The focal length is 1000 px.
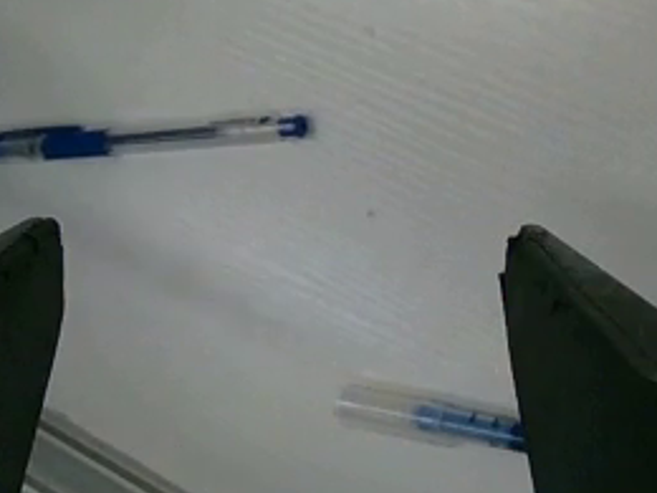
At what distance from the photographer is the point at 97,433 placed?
16.45 inches

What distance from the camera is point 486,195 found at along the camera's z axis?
326mm

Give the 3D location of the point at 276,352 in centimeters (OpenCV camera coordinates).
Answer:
(-1.9, 3.8, 37.3)

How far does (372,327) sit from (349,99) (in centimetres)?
8.0

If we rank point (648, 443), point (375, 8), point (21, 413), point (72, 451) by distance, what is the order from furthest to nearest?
point (72, 451) > point (375, 8) > point (21, 413) > point (648, 443)

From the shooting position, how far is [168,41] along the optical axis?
364 millimetres

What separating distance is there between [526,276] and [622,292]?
0.065 ft

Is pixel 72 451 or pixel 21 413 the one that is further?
pixel 72 451

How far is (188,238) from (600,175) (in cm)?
15.5

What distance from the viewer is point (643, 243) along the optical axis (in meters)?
0.309

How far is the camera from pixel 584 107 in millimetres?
307

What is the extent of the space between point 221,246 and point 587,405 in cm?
27.8

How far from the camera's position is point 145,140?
1.228 ft

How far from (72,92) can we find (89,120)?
1.4 centimetres

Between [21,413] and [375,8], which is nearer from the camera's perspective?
[21,413]

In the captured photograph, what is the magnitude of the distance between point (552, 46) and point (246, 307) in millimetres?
148

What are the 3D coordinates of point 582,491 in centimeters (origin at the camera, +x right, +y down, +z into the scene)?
(2.7, 2.5, 10.8)

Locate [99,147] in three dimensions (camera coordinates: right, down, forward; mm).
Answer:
(-88, -38, 380)

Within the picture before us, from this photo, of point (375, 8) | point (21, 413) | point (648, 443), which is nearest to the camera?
point (648, 443)

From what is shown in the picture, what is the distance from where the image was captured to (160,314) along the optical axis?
0.392 meters

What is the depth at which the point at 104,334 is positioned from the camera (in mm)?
406

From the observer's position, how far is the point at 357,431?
0.365 metres

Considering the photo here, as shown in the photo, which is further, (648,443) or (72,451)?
(72,451)
